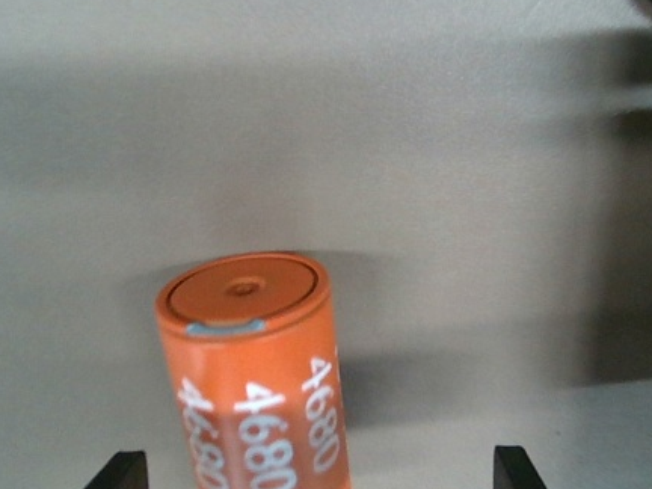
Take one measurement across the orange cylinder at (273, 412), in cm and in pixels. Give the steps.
Actual span ≈ 4.2 cm
Edge pixels: (184, 422), (341, 406)
Span in pixels = √((341 - 184)² + (422 - 406)²) = 158 px
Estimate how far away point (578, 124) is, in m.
0.167
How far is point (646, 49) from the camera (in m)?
0.161
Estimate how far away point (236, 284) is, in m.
0.156
